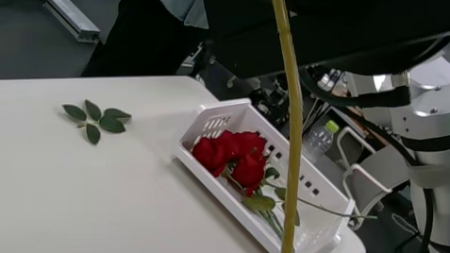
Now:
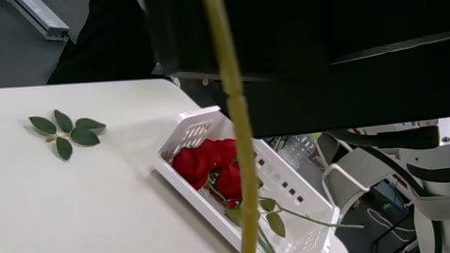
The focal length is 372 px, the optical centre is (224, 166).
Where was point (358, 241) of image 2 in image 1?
[382, 245]
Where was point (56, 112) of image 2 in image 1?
[86, 102]
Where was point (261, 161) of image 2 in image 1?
[279, 155]
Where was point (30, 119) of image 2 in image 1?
[63, 106]
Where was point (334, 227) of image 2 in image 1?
[348, 217]
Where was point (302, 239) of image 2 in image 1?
[316, 229]
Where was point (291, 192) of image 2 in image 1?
[307, 184]
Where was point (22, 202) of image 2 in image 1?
[55, 178]
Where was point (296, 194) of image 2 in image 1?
[312, 187]
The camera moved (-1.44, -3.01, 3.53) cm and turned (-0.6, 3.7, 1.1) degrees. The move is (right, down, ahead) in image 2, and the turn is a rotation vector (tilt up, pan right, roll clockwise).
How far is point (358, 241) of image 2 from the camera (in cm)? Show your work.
In image 1: (382, 245)
Lens distortion: small
Without the rotation = (382, 245) rotated by (0.6, -3.7, -1.1) degrees = (355, 236)
Disparity in y = 236 - 241 = -5 px, too small to triangulate
Depth by eye ~ 316.1 cm
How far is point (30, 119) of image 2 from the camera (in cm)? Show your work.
In image 1: (63, 106)
Lens distortion: small
Without the rotation = (63, 106) rotated by (0.6, -3.7, -1.1) degrees = (32, 104)
Disparity in y = 104 - 119 = -15 px
Pixels from centre = 104 - 166 = -62 px
Depth = (focal length * move down - pixels from centre * move ahead) / disparity = (372 * (-3.01) - (-62) * 3.53) / (-15) = (-1119.72 - (-218.86)) / (-15) = -900.86 / (-15) = 60.1 cm
